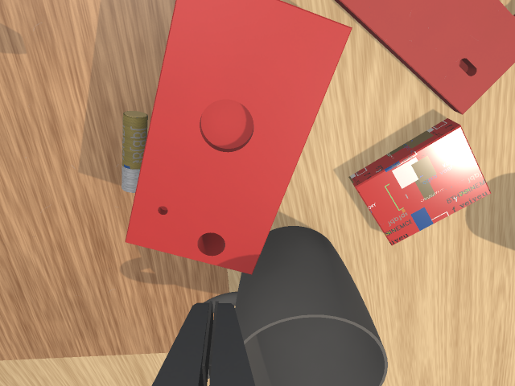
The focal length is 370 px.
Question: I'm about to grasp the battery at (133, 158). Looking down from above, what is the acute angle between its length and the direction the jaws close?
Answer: approx. 82°

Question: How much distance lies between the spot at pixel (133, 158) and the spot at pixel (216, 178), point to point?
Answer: approx. 3 in

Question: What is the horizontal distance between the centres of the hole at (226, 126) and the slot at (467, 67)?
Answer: approx. 5 in

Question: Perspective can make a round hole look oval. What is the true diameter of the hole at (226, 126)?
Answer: approx. 1 in

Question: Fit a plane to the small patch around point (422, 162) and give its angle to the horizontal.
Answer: approx. 0°

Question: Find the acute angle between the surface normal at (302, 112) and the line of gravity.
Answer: approx. 0°

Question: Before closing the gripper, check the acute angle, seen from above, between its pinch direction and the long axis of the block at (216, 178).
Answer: approx. 73°

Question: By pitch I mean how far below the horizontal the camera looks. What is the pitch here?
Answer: approx. 64°

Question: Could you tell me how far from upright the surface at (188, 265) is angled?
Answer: approx. 90°

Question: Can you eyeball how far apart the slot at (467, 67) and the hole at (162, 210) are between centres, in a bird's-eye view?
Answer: approx. 7 in

